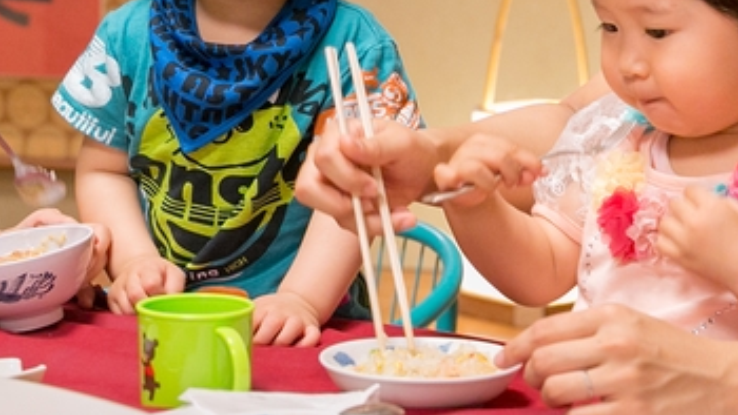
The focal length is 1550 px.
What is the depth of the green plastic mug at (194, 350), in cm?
116.9
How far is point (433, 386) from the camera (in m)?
1.213
